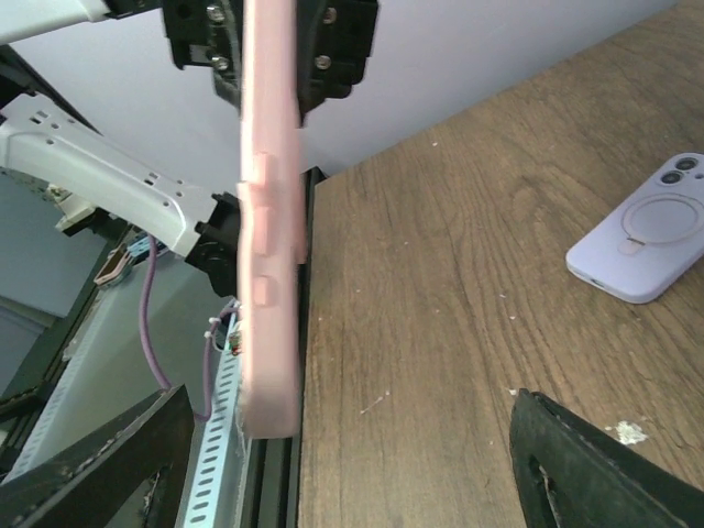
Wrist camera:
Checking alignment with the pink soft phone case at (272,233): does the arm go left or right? Left.
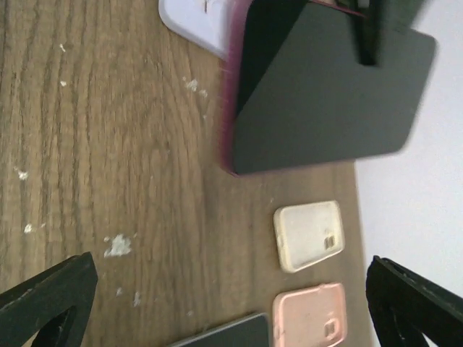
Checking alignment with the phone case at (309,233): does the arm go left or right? Right.
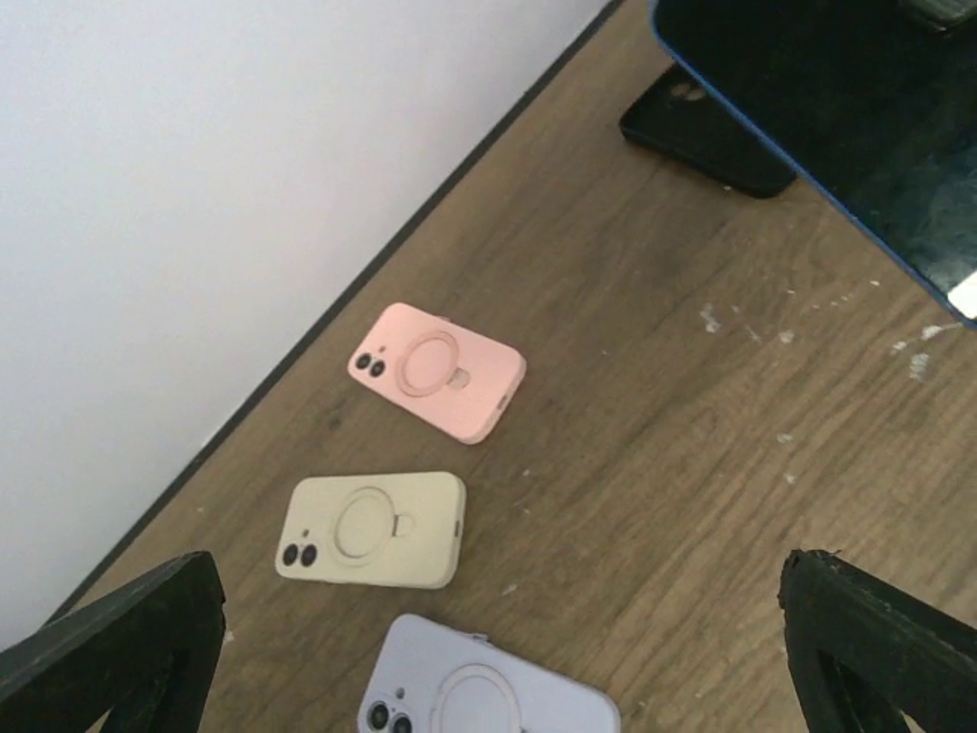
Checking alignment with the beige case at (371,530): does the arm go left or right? Left.
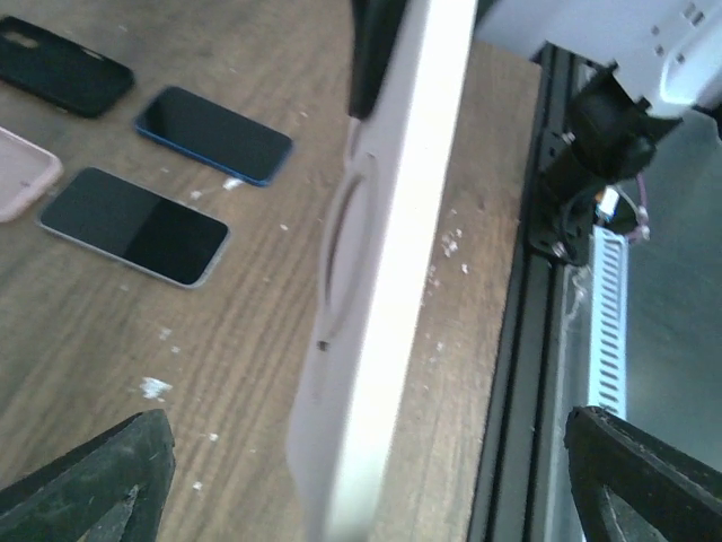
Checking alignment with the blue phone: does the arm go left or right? Left.
